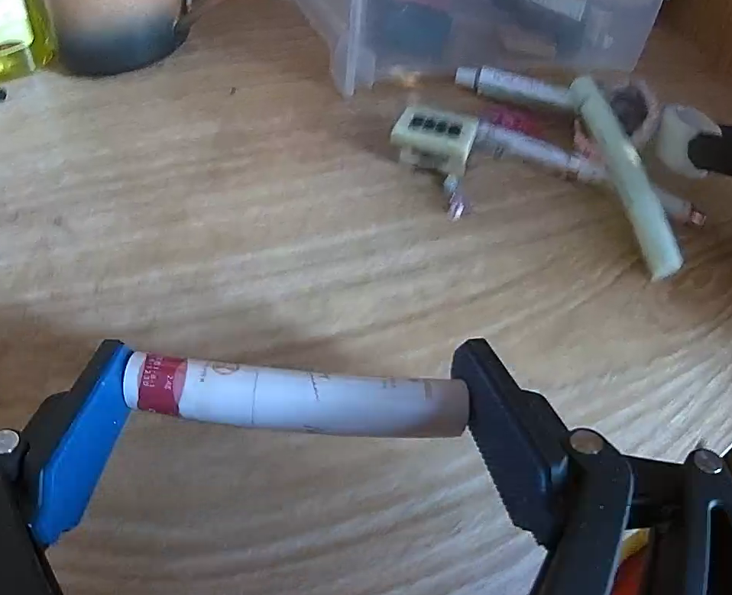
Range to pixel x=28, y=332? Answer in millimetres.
130
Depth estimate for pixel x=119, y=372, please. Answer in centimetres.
9.5
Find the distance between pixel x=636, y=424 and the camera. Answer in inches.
5.6
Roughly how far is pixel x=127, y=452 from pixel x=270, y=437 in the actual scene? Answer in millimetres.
42
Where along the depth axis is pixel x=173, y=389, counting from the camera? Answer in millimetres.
96
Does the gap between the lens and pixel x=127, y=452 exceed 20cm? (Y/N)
N
